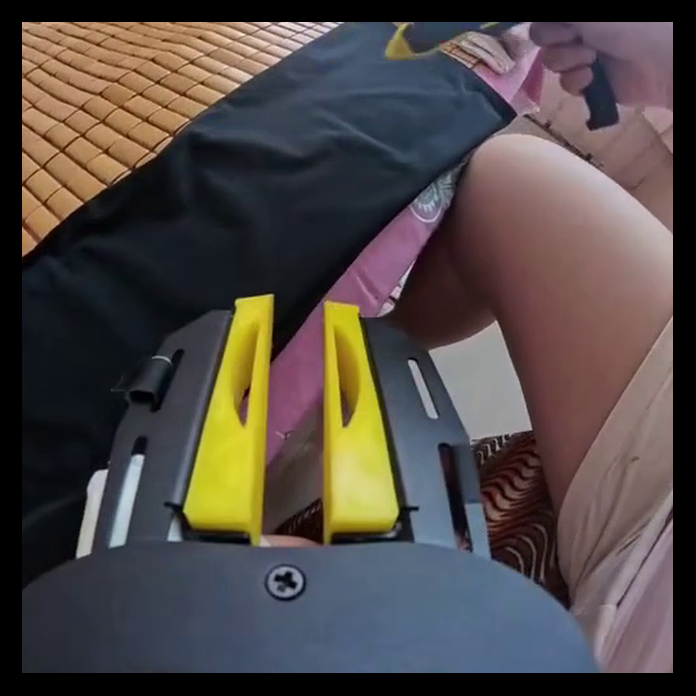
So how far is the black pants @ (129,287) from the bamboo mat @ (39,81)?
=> Approx. 39.9 cm.
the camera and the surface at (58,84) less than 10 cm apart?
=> No.
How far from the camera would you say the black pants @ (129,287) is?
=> Approx. 22.8 cm.
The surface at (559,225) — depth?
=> Approx. 28.4 cm.
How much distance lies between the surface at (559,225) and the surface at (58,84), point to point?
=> Approx. 60.2 cm.
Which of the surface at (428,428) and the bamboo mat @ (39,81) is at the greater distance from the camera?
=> The bamboo mat @ (39,81).
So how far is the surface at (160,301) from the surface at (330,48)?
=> Approx. 40.7 cm.
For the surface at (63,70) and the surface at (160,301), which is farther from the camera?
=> The surface at (63,70).
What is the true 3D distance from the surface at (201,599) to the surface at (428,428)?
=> Approx. 5.9 cm.
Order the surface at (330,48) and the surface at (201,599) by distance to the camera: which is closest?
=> The surface at (201,599).
